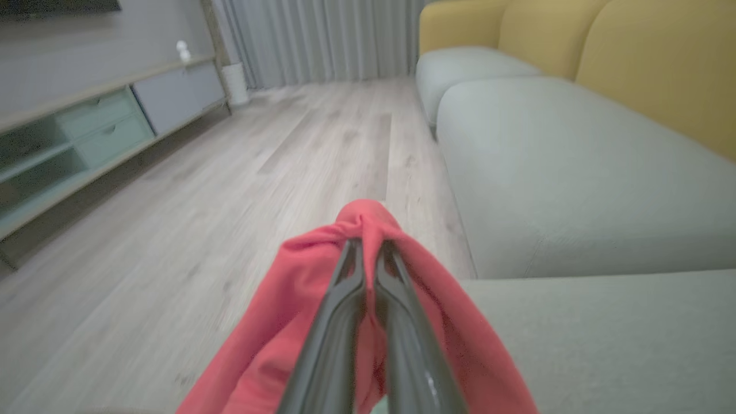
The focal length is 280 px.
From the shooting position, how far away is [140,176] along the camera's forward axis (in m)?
1.649

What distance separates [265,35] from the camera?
3.020m

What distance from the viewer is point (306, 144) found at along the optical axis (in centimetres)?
178.6

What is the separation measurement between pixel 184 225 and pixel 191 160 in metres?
0.779

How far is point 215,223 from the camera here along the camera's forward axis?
3.855 feet

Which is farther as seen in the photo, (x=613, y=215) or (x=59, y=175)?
(x=59, y=175)

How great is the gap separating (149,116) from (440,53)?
1.953 metres

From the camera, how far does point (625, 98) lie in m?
0.953

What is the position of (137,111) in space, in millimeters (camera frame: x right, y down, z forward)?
(-1338, -635, 1582)

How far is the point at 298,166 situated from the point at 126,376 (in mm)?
1123

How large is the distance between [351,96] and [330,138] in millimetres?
1074

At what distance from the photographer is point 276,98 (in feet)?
9.454

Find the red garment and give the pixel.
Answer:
[276, 299]

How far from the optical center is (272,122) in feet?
7.268

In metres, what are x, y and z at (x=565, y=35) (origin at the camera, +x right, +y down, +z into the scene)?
(0.942, -0.880, 1.289)

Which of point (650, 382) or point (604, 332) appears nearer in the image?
point (650, 382)

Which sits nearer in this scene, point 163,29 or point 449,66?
point 449,66

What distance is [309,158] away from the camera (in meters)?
1.607
